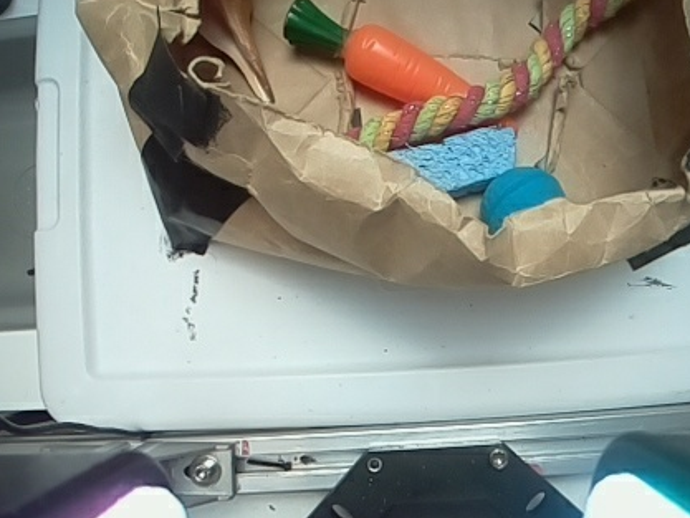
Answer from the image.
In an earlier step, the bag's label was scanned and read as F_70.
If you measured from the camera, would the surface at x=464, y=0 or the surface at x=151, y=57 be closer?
surface at x=151, y=57
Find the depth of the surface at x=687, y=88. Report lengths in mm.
272
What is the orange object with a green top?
It is a toy carrot.
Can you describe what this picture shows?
A crumpled brown paper bag holding several colourful items sits on a white surface, with metal and black gripper parts along the bottom edge.
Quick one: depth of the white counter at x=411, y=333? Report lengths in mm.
277
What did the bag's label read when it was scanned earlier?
The label read F_70.
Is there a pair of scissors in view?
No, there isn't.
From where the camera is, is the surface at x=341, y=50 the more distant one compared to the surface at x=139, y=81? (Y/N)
Y
